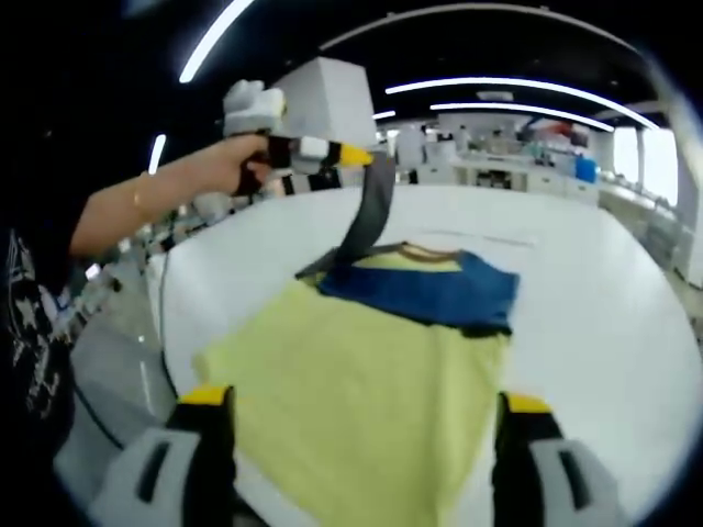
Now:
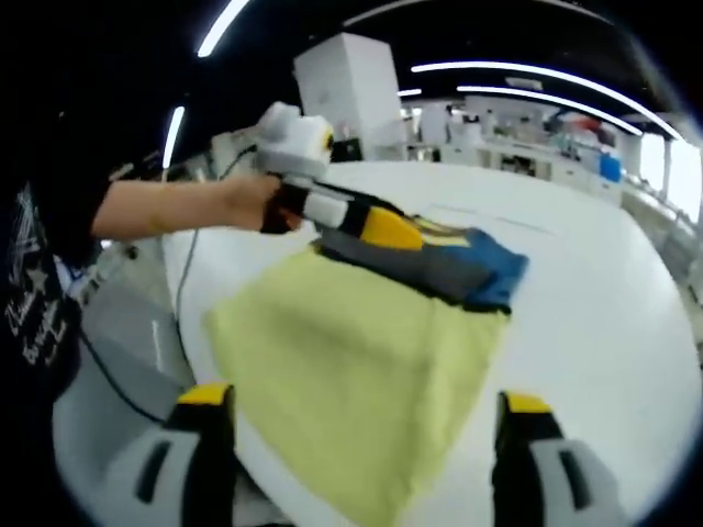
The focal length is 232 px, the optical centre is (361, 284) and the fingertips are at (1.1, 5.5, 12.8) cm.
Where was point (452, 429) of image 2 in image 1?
[469, 456]
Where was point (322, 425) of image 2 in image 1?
[332, 464]
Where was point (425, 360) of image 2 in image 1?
[433, 390]
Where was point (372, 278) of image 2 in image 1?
[367, 312]
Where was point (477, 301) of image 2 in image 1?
[476, 325]
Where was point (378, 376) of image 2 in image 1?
[386, 410]
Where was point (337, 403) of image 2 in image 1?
[346, 441]
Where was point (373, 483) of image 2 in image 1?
[396, 516]
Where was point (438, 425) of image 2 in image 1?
[455, 453]
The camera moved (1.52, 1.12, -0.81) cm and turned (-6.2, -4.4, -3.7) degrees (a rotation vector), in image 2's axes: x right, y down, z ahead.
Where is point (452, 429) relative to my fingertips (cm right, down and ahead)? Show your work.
Same point in image 1: (469, 456)
Lens distortion: too large to triangulate
Depth by eye ≈ 14.7 cm
Right of the camera ≈ 7.2 cm
Down from the camera ≈ 11.6 cm
Offset = (right, down, depth) − fingertips = (7.2, 11.6, 14.7) − (1.1, 5.5, 12.8) = (6.1, 6.1, 1.9) cm
Between the fingers? no
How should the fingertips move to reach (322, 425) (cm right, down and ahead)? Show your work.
Same point in image 1: (332, 464)
Lens distortion: too large to triangulate
Depth by eye ≈ 16.8 cm
Right of the camera ≈ -3.3 cm
Down from the camera ≈ 12.0 cm
Offset = (right, down, depth) − fingertips = (-3.3, 12.0, 16.8) − (1.1, 5.5, 12.8) = (-4.4, 6.5, 4.0) cm
Between the fingers? no
